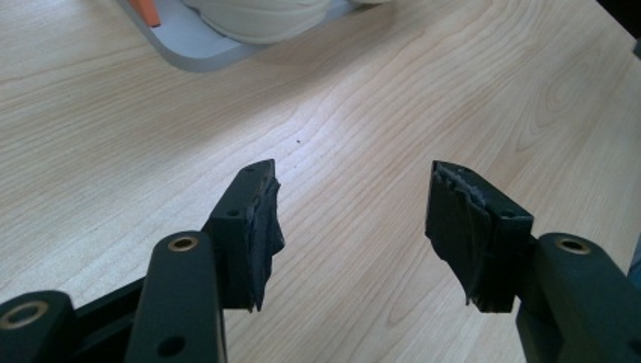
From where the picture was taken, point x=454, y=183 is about 0.090 m away.
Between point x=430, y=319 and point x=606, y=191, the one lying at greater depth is point x=606, y=191.
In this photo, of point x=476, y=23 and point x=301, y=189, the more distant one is point x=476, y=23.
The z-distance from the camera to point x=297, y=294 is 0.164 m.
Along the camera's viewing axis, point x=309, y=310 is 0.163 m out.
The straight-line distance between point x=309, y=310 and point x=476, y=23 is 0.315 m.
